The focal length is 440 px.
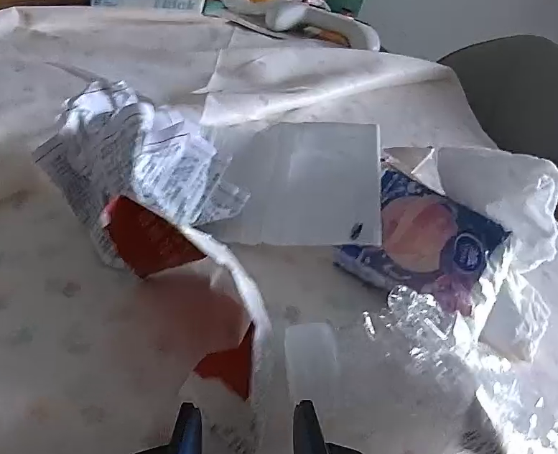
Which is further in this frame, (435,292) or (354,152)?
(354,152)

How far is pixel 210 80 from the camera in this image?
337mm

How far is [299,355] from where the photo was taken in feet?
0.40

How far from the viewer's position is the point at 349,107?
0.38 metres

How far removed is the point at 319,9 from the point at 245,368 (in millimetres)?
540

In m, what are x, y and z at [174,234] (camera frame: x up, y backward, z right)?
(-0.002, -0.135, -0.032)

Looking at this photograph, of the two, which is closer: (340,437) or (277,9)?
(340,437)

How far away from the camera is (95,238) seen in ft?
0.56

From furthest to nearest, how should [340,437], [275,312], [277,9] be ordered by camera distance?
[277,9]
[275,312]
[340,437]

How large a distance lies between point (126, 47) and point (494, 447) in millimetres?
399

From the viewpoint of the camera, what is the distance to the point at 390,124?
37.8cm

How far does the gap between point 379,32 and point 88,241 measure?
3.342 ft

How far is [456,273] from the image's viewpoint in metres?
0.18

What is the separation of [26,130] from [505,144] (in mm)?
633

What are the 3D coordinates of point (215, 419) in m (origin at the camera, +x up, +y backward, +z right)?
(-0.060, -0.128, -0.020)

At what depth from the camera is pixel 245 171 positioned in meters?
0.22

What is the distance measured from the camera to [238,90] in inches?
12.85

